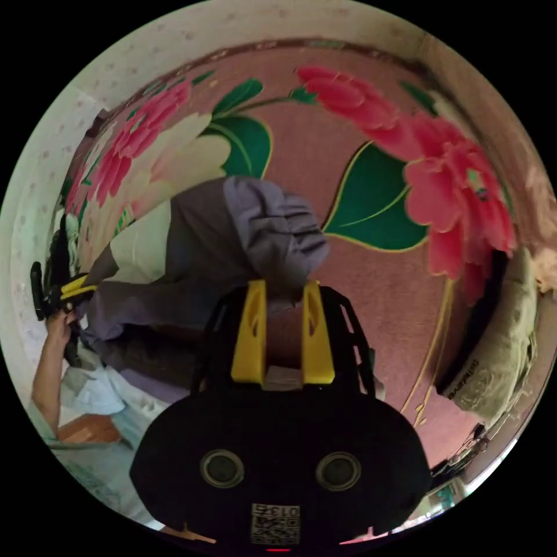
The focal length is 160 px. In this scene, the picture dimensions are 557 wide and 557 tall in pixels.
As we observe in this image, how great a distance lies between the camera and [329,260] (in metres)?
0.18

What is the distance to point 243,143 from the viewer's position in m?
0.19

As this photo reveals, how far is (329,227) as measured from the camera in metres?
0.18

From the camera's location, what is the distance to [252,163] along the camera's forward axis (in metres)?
0.19
